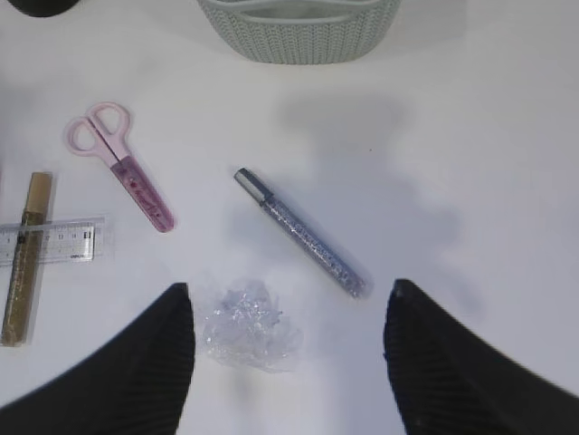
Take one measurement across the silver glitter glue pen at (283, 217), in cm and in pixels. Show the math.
Physical span ≈ 13.2 cm
Edges: (235, 172), (366, 295)
Span in the image = √((366 − 235)² + (295 − 172)²) = 180 px
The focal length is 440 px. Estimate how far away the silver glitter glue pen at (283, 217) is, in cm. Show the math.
Distance = focal length × physical span / span in the image = 440 × 13.2 / 180 = 32.3 cm
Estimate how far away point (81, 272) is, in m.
0.339
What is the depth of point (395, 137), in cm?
34.6
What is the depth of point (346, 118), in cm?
35.3
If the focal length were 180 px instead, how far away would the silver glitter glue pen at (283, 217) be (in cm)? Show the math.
Distance = focal length × physical span / span in the image = 180 × 13.2 / 180 = 13.2 cm
